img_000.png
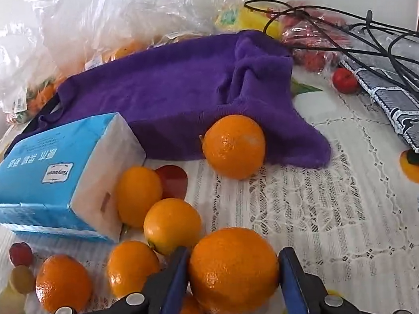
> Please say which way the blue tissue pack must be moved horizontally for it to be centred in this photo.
right
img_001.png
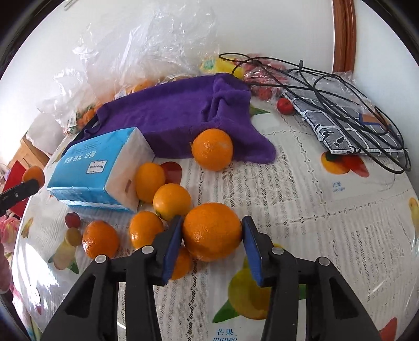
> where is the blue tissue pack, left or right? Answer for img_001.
left
